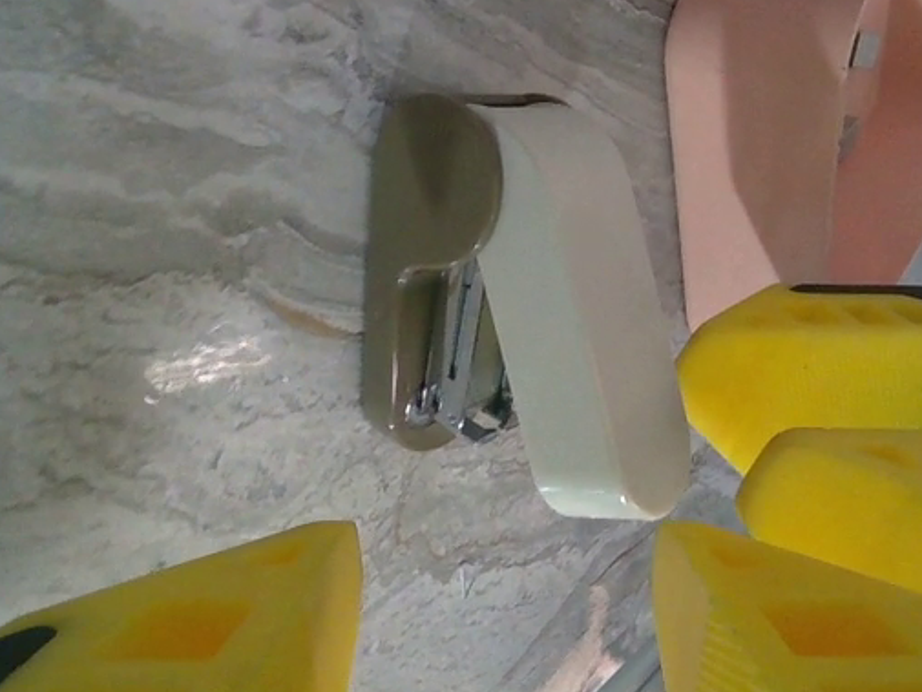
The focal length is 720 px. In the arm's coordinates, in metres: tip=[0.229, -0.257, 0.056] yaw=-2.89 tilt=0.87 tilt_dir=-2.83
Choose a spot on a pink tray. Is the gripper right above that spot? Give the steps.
Pink tray: pixel (764, 90)
Going straight down, the gripper lands at: (302, 434)
Error right in the image ≈ 0.101 m
Error up in the image ≈ 0.048 m
Image right, in the arm's axes = (cos(yaw), sin(yaw)) = (cos(-2.89), sin(-2.89)) = (-0.969, -0.249)
Image up, in the arm's axes = (-sin(yaw), cos(yaw)) = (0.249, -0.969)
Move = error right × image right + error up × image up = 0.101 × (-0.969, -0.249) + 0.048 × (0.249, -0.969) = (-0.086, -0.072) m
Goal = tip + move = (0.229, -0.257) + (-0.086, -0.072) = (0.143, -0.329) m
Distance to move = √((-0.086)² + (-0.072)²) = 0.112 m
Lined up (within 0.02 m)? 0.112 ≥ 0.02, so no
